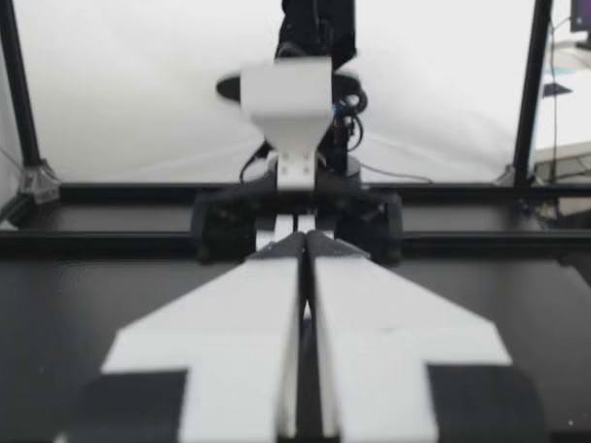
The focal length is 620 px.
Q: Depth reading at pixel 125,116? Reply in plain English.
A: Roughly 969 millimetres.
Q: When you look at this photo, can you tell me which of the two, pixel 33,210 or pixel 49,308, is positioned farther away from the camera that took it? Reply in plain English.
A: Looks like pixel 33,210.
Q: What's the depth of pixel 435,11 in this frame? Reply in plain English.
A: Its depth is about 866 millimetres.
